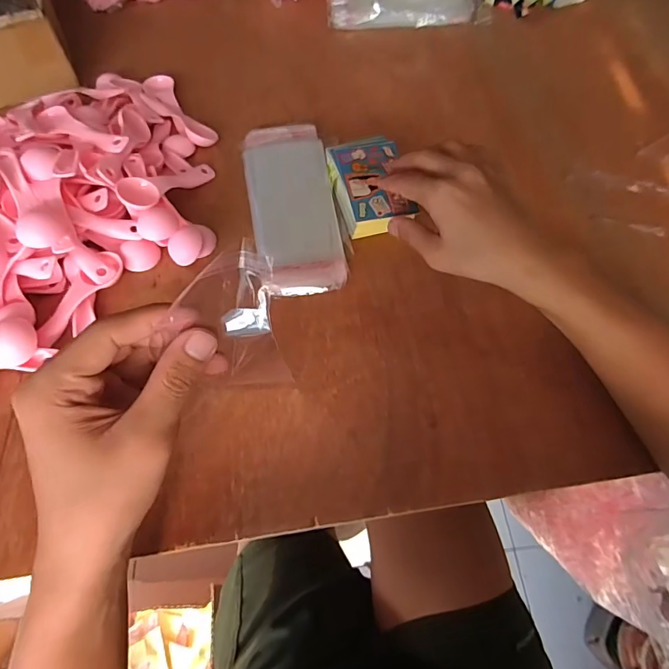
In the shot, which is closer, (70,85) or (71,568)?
(71,568)

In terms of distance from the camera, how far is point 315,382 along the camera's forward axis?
1.205 feet

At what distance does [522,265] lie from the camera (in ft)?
1.059

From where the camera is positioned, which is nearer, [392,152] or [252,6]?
[392,152]

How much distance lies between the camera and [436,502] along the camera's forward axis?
324mm

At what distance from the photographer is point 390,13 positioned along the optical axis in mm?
618

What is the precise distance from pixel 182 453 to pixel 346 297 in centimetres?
18.6

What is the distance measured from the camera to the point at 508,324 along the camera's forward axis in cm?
38.8

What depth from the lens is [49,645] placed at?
22.0cm

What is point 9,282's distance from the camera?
0.380m

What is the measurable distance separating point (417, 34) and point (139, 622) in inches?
43.24

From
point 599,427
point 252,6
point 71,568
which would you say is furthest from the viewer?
point 252,6

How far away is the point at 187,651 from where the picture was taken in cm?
83.7

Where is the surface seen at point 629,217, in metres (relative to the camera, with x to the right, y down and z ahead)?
(0.303, -0.121, 0.452)

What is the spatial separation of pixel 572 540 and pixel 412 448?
383 mm

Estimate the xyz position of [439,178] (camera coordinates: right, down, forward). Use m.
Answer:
(0.080, -0.119, 0.334)

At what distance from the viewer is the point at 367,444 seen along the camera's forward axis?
0.341m

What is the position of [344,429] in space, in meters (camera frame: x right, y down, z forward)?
(0.008, 0.072, 0.348)

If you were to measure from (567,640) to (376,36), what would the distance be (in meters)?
1.362

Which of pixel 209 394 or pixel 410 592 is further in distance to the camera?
pixel 410 592

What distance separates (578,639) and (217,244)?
1252mm

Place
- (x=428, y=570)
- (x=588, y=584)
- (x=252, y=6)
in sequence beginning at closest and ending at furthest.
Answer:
1. (x=428, y=570)
2. (x=588, y=584)
3. (x=252, y=6)

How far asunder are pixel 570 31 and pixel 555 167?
1.068ft
